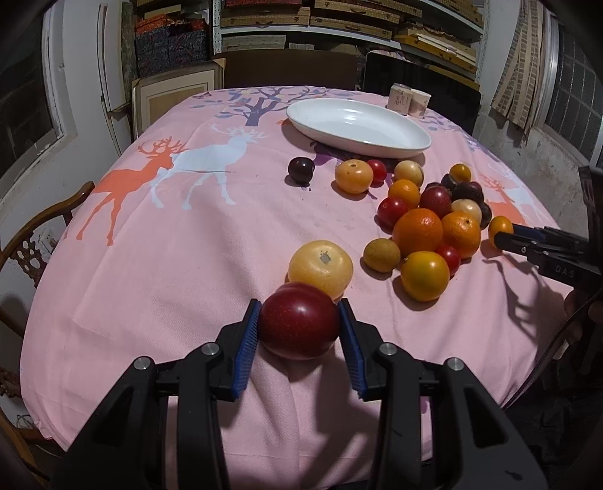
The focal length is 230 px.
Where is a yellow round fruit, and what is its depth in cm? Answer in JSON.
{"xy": [320, 267], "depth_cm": 13.9}
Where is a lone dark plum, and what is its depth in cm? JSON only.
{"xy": [300, 170], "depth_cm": 23.9}
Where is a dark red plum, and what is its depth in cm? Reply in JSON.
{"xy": [300, 324], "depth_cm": 9.8}
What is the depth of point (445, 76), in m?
1.01
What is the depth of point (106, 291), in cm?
13.5
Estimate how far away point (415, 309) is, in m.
0.15
